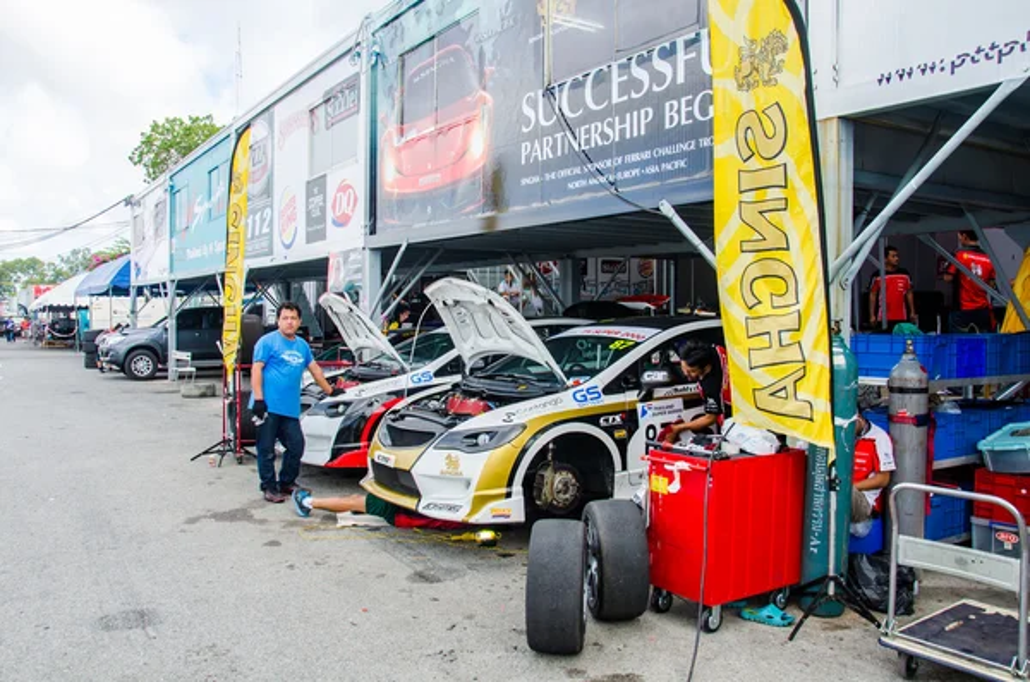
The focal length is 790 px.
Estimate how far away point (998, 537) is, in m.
5.180
